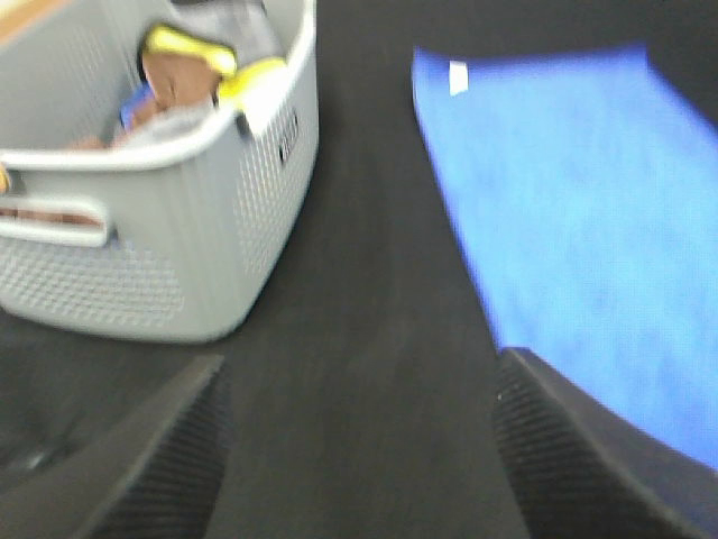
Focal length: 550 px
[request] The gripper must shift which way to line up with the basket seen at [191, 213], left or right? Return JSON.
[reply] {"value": "left"}
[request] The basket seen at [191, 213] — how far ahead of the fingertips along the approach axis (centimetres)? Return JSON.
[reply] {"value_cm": 24.2}
